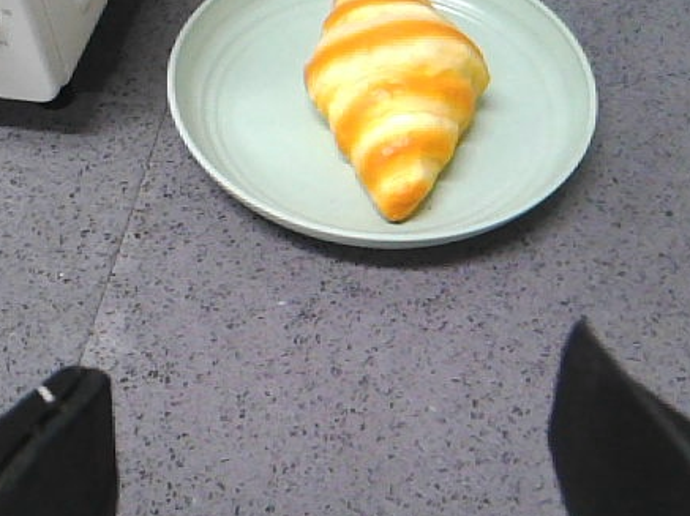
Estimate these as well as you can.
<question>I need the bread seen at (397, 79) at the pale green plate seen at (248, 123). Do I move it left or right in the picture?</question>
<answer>Left</answer>
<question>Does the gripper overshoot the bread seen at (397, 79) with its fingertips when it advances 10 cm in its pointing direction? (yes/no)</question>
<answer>No</answer>
